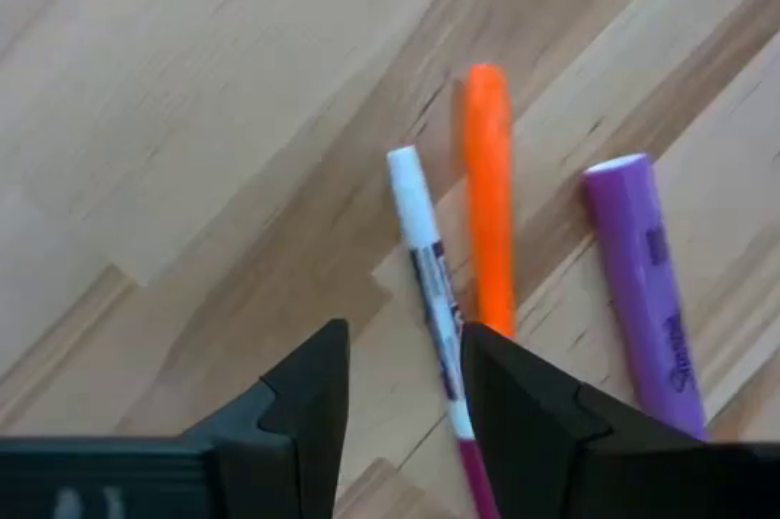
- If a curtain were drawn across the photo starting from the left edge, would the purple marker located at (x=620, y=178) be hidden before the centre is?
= no
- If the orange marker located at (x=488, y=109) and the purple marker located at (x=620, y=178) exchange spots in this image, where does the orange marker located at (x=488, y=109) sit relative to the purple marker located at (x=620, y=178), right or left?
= right
